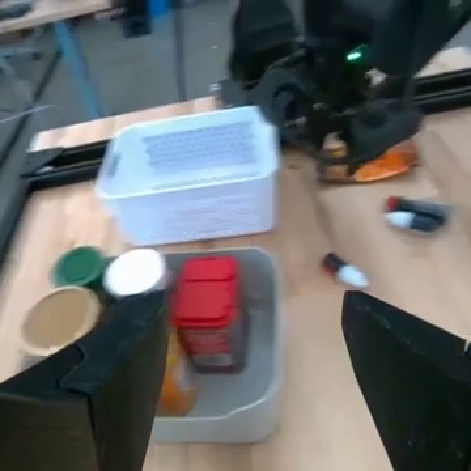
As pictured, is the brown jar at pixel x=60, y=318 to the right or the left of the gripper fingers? left
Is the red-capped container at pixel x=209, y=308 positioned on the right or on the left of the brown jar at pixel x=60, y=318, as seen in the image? right
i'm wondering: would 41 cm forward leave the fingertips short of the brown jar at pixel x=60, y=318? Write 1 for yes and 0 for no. 0
